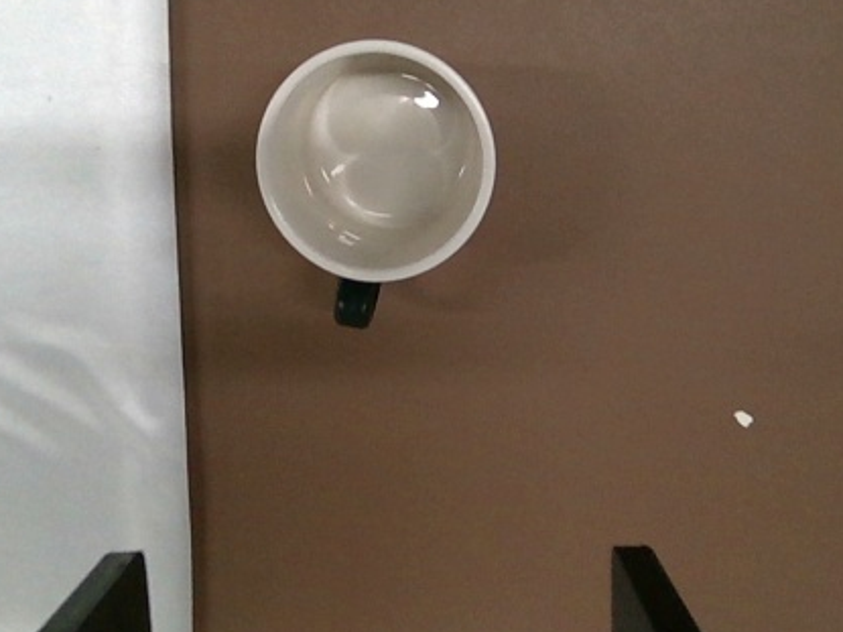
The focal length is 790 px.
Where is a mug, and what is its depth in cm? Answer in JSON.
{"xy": [376, 149], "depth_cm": 39.4}
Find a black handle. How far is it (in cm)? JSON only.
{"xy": [358, 295], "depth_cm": 35.4}
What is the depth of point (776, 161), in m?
0.390
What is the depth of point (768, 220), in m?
0.397
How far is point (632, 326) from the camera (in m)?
0.413
